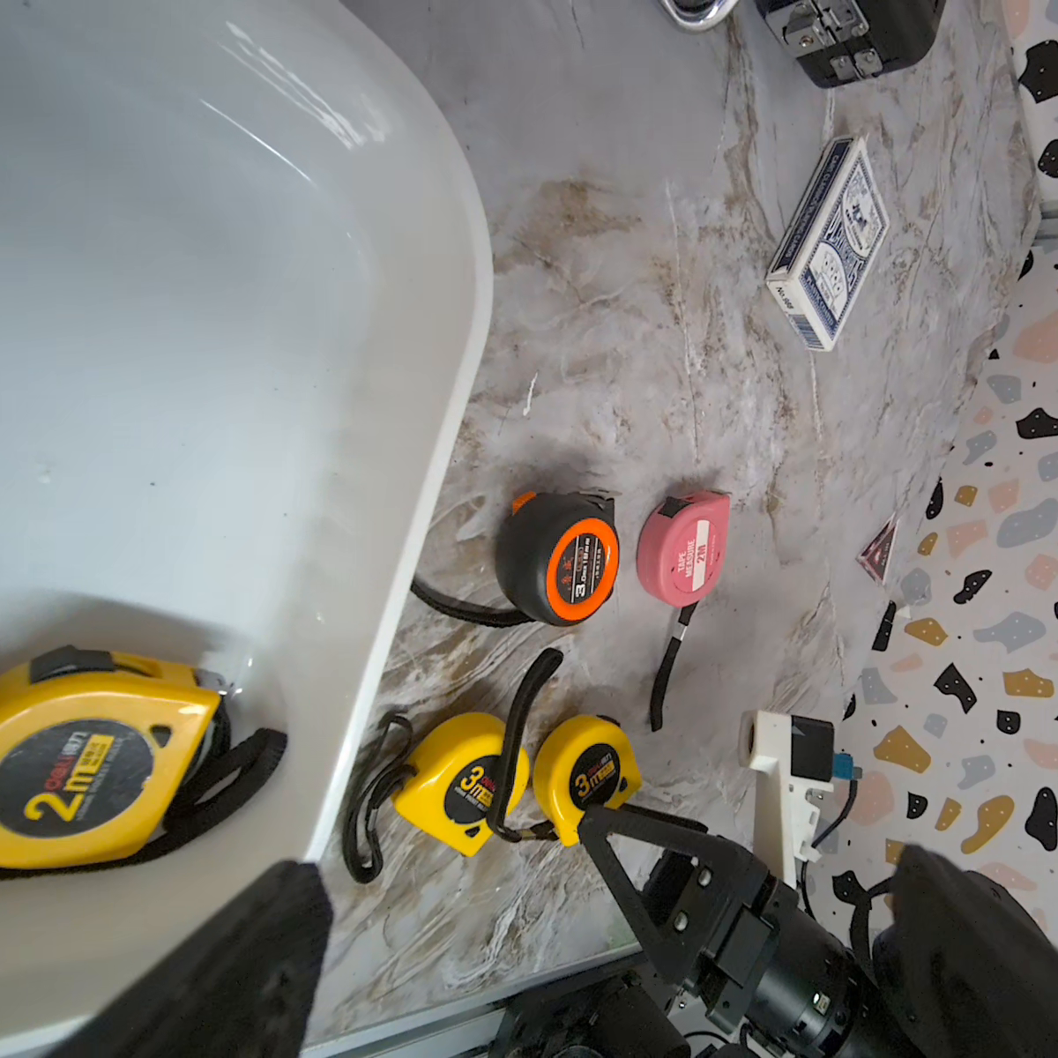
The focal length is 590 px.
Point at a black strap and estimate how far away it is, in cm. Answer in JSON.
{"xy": [682, 622], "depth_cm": 36.6}
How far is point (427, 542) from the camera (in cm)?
25.2
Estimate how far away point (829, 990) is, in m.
0.277
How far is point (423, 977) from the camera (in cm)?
31.9
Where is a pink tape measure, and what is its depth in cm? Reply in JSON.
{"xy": [682, 541], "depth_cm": 33.0}
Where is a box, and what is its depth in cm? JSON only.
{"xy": [841, 222], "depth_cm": 34.7}
